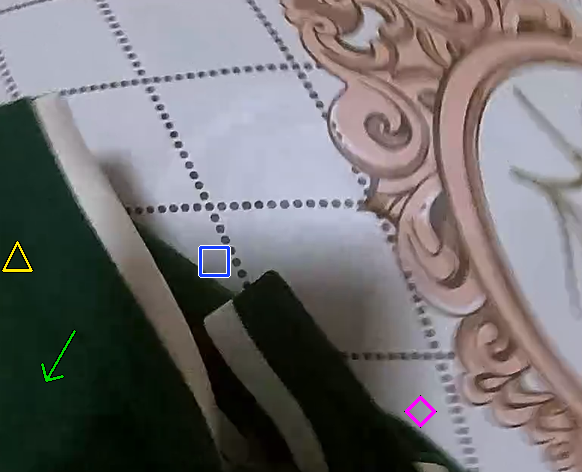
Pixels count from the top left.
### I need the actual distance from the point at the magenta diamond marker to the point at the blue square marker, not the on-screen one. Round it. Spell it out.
Ten centimetres.

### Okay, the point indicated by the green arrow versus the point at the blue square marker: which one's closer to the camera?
The point indicated by the green arrow.

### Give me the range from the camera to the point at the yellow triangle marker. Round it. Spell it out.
Twelve centimetres.

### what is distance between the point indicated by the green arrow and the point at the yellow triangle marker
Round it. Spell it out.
Four centimetres.

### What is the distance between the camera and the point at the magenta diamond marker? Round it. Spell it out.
Eighteen centimetres.

